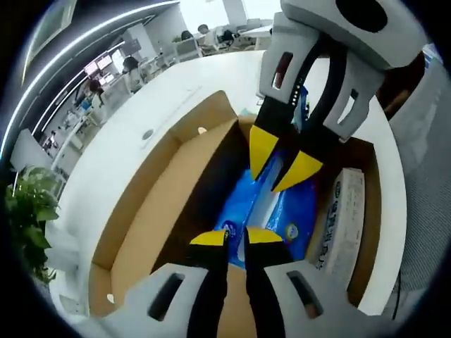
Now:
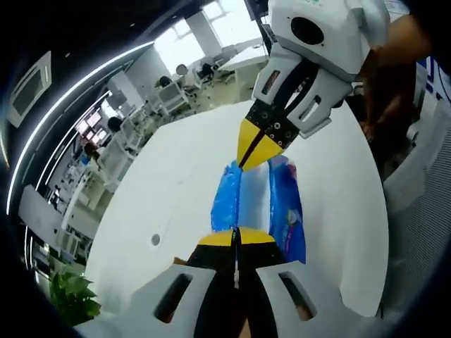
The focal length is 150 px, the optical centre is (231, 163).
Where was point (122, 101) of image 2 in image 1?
[135, 50]
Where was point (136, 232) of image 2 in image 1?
[127, 134]
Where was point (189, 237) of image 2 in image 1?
hidden
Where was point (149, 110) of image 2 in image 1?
[161, 63]
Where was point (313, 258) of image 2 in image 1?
hidden
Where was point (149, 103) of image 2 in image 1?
[162, 56]
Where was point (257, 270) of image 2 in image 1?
on the gripper
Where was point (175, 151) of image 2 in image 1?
[189, 74]
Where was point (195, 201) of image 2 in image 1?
[203, 99]
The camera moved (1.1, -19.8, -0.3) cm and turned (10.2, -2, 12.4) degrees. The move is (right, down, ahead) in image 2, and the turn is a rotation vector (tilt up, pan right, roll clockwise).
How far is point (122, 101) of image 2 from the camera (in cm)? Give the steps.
Same point in image 1: (135, 50)
Lens distortion: too large to triangulate
Depth ≈ 257.9 cm
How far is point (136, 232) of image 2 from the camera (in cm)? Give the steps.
Same point in image 1: (127, 134)
Lens distortion: too large to triangulate
Depth ≈ 42.2 cm
